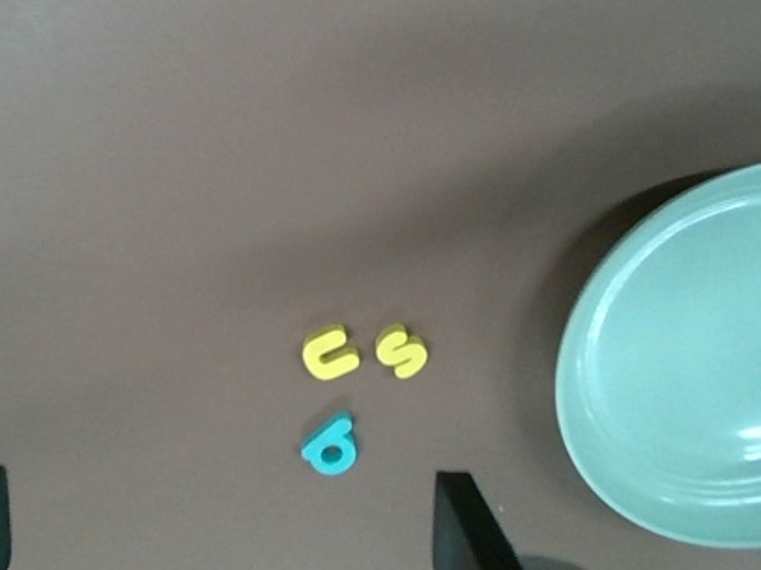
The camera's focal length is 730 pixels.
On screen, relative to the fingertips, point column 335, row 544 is lower.
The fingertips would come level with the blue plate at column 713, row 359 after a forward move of 17.9 centimetres.
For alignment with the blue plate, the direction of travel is right.
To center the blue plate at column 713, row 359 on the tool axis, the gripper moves 22.4 centimetres right and 2.7 centimetres down.
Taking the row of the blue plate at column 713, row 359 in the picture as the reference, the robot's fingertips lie below it.
